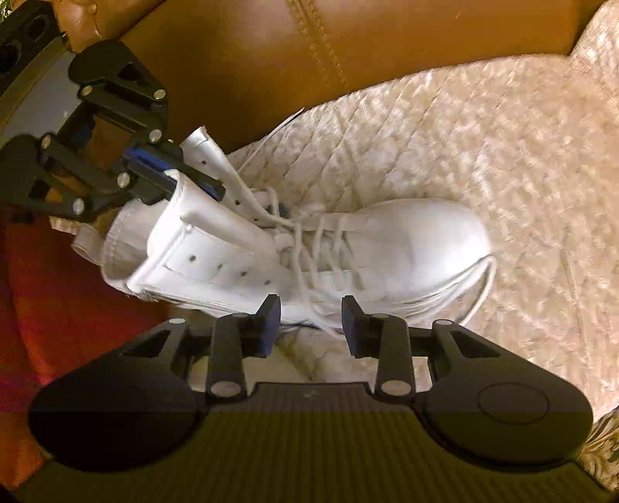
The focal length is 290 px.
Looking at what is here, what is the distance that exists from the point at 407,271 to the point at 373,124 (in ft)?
0.730

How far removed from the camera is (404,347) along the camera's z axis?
75 mm

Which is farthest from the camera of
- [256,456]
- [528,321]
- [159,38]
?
[159,38]

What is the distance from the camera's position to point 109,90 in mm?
113

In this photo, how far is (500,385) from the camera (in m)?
0.053

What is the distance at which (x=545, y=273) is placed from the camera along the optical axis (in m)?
0.231

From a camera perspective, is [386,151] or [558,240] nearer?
[558,240]

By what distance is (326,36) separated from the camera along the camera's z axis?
324mm

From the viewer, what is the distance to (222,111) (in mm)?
396

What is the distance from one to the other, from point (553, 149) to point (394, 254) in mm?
277

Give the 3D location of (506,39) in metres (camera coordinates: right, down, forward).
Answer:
(0.309, -0.334, 0.294)

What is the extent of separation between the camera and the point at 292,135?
15.41 inches

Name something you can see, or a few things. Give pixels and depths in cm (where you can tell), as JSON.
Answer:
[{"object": "white lace", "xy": [309, 271]}, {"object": "white high-top boot", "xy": [387, 247], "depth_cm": 22.1}]

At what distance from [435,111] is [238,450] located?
0.394 metres

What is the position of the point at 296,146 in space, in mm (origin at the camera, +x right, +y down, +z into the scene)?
(-25, -139, 385)

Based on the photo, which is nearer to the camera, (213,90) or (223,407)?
(223,407)

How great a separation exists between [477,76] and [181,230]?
43.7cm

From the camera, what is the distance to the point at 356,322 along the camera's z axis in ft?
0.323
